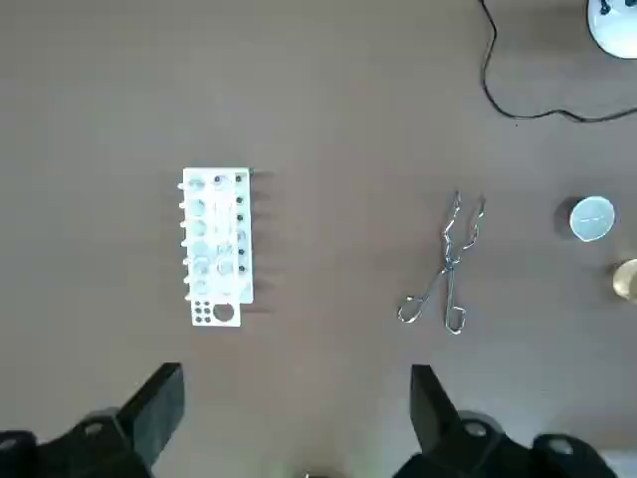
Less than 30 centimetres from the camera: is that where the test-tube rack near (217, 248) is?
Nope
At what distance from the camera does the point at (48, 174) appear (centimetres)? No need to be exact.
62
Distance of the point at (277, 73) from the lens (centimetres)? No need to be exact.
57
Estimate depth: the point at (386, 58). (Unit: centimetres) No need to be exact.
56
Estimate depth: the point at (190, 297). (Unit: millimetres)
551
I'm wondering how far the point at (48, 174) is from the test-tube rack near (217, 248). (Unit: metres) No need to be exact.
0.33
